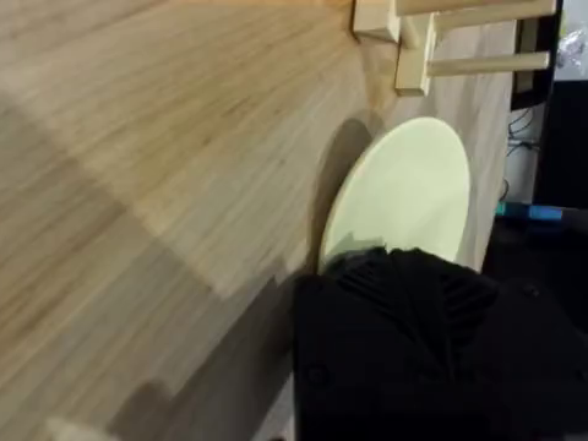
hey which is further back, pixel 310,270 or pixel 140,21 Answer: Between pixel 310,270 and pixel 140,21, the more distant from the lens is pixel 310,270.
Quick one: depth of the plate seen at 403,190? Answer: The plate seen at 403,190 appears at a camera distance of 209 mm.
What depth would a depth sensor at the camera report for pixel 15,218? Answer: The estimated depth of pixel 15,218 from the camera is 77 mm.
